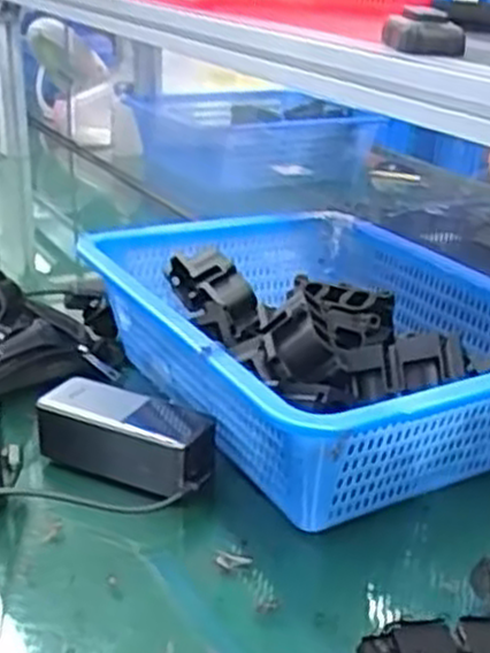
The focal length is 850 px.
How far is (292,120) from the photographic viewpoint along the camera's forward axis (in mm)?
1599

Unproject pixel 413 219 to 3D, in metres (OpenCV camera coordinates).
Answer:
(0.231, -0.147, 1.150)

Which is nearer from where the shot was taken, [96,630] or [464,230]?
[96,630]

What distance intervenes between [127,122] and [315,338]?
1.154m

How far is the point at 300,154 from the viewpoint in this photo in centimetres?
161.5

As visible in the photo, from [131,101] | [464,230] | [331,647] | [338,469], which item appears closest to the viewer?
[331,647]

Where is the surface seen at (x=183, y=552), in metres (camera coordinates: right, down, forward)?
(-0.042, 0.158, 0.592)

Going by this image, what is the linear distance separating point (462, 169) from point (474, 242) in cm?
49.4

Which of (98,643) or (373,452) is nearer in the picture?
(98,643)

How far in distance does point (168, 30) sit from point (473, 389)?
61.7 cm

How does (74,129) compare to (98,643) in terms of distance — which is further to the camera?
(74,129)

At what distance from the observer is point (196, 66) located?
1969 millimetres

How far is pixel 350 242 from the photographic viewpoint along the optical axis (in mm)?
917

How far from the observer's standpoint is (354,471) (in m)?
0.561

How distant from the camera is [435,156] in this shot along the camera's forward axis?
1.628 metres

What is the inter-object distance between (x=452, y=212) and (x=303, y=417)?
671 millimetres

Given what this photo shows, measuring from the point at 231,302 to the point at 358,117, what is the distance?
2.607 ft

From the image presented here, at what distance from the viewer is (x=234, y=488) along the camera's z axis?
0.652m

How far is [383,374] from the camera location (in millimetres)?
634

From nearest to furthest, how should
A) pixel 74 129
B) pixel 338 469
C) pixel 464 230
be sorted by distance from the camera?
1. pixel 338 469
2. pixel 464 230
3. pixel 74 129

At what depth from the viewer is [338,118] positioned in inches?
59.72

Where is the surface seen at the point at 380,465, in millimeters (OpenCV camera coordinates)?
(93, 95, 573)

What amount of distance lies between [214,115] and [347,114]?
0.314m
